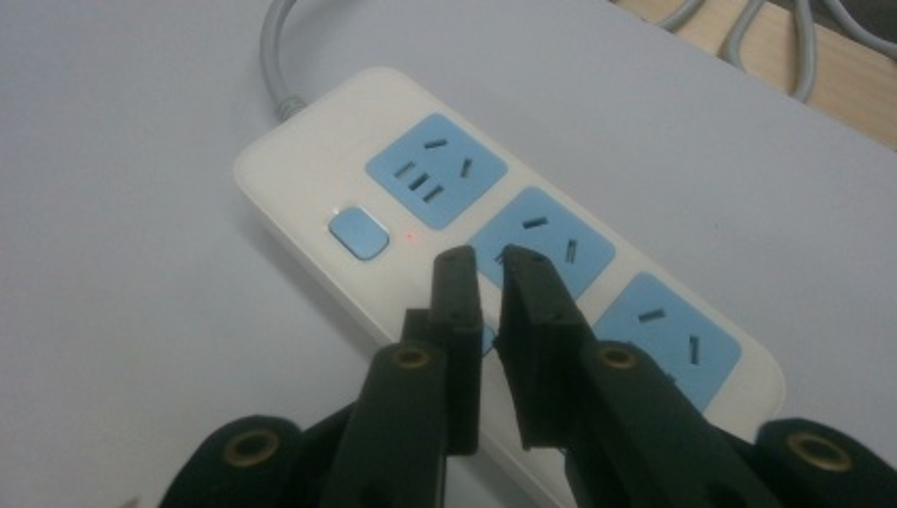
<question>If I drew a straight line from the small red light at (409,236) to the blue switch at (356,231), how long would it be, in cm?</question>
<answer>1.6 centimeters.</answer>
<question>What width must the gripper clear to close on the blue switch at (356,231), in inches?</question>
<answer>0.5 inches.</answer>
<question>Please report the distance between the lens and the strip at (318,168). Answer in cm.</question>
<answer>14.7 centimeters.</answer>
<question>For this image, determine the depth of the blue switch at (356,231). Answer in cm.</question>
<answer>13.7 centimeters.</answer>
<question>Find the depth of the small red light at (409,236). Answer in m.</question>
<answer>0.137 meters.</answer>
